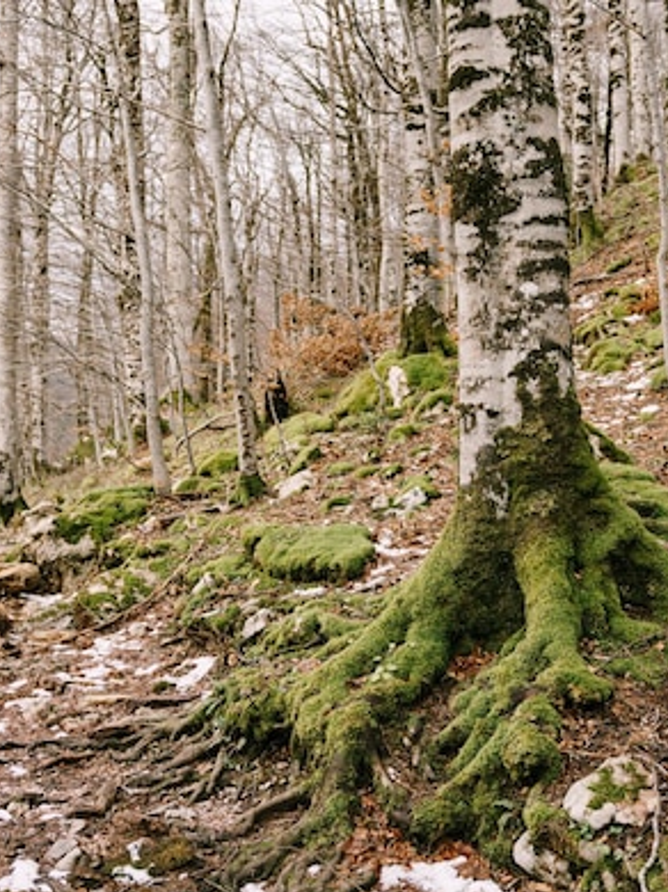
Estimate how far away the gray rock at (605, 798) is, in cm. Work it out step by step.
Edge pixels: (563, 796), (659, 796)
True size ≈ 37.0 cm
Apparent size = 659 - 563 = 96 px
Focal length ≈ 820 px
Distance from the camera = focal length · true size / apparent size = 820 · 37.0 / 96 = 316.0 cm
